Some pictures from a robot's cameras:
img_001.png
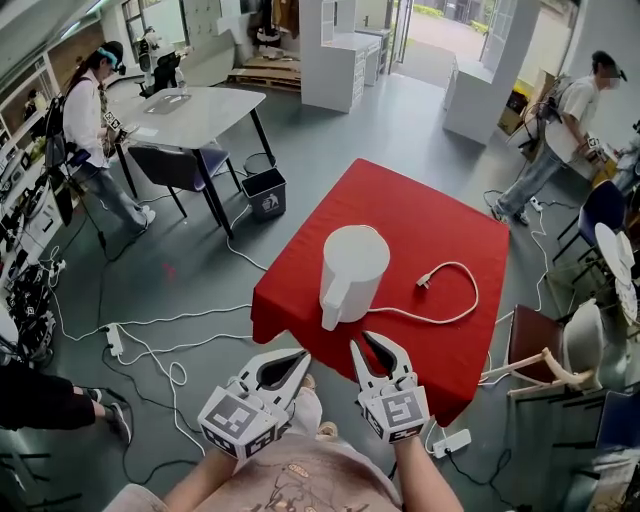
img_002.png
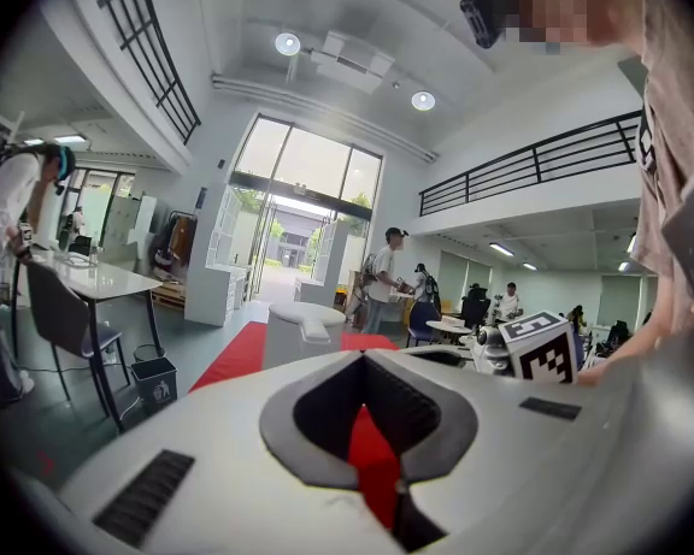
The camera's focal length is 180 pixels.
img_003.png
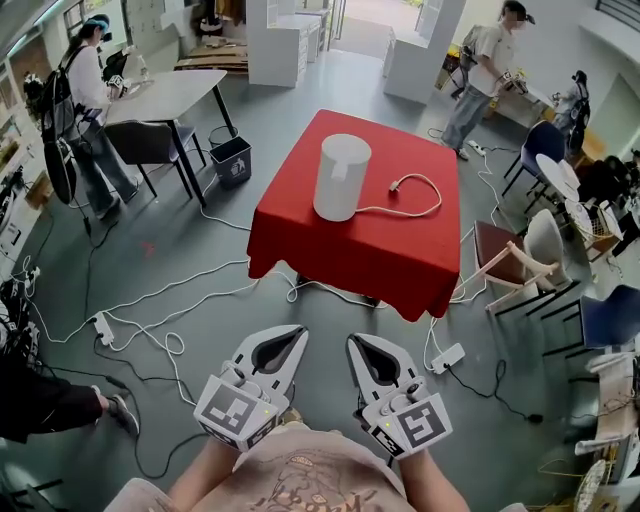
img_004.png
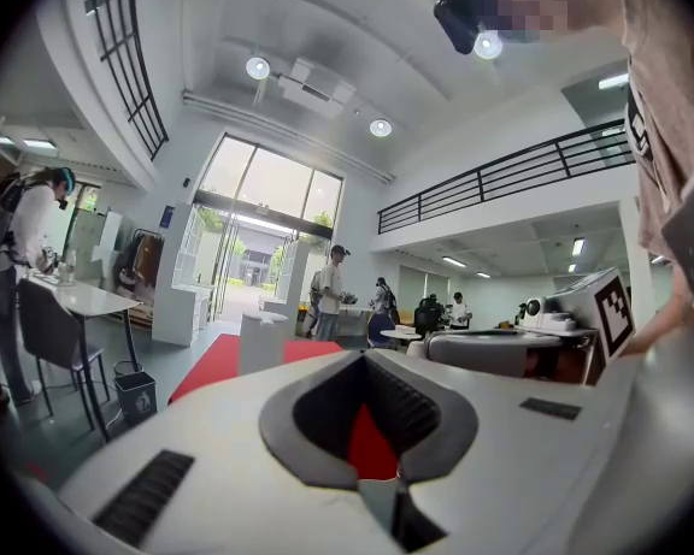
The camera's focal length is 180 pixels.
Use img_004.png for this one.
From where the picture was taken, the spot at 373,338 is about two hundred thirty-eight centimetres away.
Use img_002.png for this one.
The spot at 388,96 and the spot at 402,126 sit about ninety-one centimetres from each other.
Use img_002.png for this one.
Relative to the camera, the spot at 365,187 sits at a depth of three hundred eighty-nine centimetres.
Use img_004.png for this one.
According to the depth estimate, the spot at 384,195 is four hundred seventy-seven centimetres from the camera.
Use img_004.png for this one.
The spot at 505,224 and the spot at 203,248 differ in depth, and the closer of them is the spot at 505,224.
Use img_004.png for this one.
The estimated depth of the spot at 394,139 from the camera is three hundred ninety-one centimetres.
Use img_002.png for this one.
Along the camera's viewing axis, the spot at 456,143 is three hundred sixteen centimetres out.
